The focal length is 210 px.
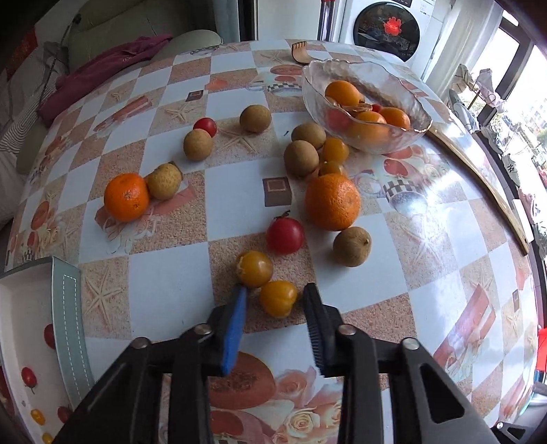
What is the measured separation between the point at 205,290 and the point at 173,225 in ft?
0.175

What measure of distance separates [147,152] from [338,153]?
0.177 metres

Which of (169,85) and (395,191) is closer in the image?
(395,191)

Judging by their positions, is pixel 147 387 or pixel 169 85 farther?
pixel 169 85

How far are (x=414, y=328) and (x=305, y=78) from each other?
0.210 m

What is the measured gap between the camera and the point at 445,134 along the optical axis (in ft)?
0.680

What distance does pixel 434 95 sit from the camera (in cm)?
25.5

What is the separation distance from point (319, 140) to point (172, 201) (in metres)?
0.124

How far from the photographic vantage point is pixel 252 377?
10.3 centimetres

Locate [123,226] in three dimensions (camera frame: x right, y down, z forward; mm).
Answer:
(-123, 2, 144)

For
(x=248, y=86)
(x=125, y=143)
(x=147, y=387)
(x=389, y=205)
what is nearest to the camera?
(x=147, y=387)

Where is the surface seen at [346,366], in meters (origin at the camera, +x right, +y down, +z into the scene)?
(0.025, 0.049, 0.058)

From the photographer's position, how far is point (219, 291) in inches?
4.97

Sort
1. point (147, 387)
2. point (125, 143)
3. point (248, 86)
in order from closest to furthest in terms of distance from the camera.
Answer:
point (147, 387), point (125, 143), point (248, 86)

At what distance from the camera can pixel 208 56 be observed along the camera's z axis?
0.263 metres

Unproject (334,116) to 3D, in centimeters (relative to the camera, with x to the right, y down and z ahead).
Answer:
(4.7, -8.3, 14.7)

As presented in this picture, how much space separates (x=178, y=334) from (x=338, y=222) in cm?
12.3

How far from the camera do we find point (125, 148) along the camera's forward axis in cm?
18.2

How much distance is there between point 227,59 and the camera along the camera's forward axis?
0.847 feet

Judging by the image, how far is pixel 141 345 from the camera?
0.060 m

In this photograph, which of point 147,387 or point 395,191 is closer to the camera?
point 147,387

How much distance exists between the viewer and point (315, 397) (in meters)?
0.097

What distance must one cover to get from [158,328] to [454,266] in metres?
0.236
